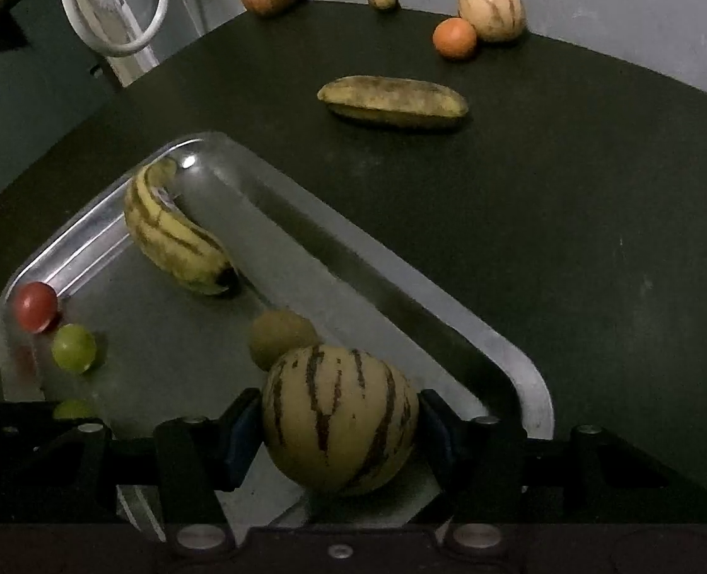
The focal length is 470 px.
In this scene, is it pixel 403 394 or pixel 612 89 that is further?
pixel 612 89

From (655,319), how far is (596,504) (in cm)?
14.2

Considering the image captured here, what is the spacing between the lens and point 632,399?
15.5 centimetres

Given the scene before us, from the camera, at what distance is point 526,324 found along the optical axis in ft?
0.608

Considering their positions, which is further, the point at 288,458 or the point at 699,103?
the point at 699,103

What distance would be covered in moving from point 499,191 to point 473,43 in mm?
143

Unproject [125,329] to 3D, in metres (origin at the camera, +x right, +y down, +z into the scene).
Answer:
(-0.124, 0.023, 0.236)

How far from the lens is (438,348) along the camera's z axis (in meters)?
0.183

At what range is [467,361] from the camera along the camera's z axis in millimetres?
173

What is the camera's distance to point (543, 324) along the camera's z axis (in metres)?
0.184

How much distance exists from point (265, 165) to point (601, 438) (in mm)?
229

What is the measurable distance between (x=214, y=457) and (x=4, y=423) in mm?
105

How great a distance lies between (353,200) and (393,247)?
4.2cm

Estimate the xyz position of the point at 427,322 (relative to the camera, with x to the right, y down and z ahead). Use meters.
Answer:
(0.029, 0.014, 0.185)

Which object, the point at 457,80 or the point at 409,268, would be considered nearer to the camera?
the point at 409,268

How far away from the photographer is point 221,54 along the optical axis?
0.428m

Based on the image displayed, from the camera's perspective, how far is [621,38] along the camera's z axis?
0.275 meters

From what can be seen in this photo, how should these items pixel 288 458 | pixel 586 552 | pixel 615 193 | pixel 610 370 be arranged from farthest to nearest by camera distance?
pixel 615 193 → pixel 610 370 → pixel 288 458 → pixel 586 552

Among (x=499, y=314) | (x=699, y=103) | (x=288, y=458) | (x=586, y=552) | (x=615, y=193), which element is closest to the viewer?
(x=586, y=552)

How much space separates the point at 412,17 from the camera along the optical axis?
381 millimetres

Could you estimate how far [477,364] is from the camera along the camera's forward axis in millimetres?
170

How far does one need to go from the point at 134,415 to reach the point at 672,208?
0.286 meters

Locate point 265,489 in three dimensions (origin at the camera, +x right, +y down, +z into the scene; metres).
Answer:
(-0.034, 0.079, 0.170)
